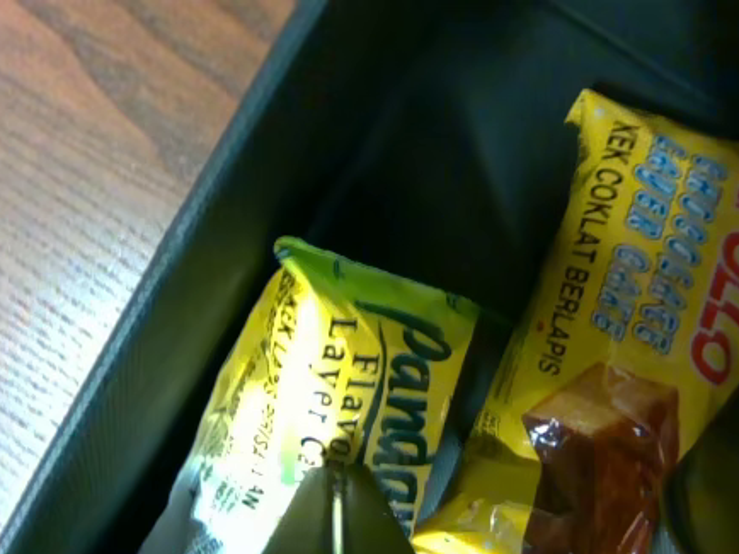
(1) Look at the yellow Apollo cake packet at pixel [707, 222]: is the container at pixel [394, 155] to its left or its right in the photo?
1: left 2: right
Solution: 1
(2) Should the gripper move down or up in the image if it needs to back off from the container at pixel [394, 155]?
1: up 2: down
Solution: 2
